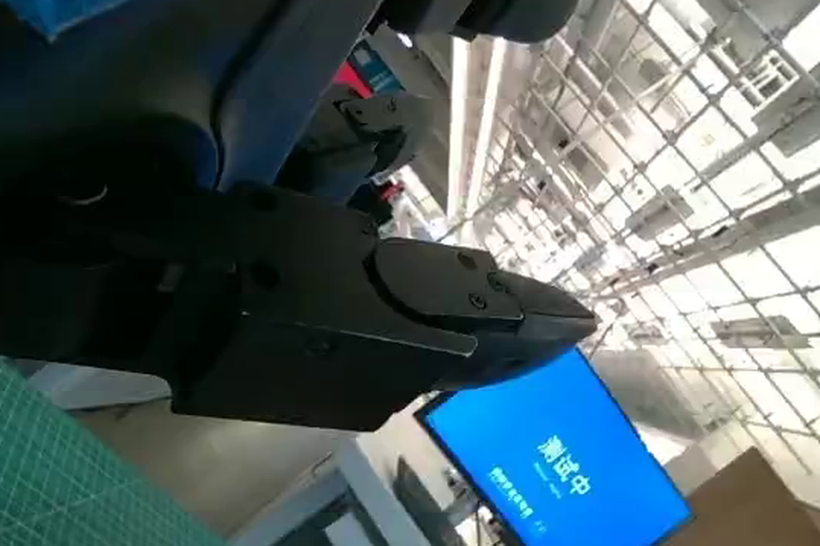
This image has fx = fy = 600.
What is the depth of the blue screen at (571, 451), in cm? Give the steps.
True size: about 33.5 cm
Edge pixels: (494, 513), (623, 411)
Size in the image = sqrt((623 - 494)^2 + (513 - 411)^2) = 164 px
Depth = focal length * true size / size in the image = 600 * 33.5 / 164 = 122.6 cm
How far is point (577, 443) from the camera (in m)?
1.194
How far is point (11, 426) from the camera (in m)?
0.374
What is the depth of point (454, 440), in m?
1.143
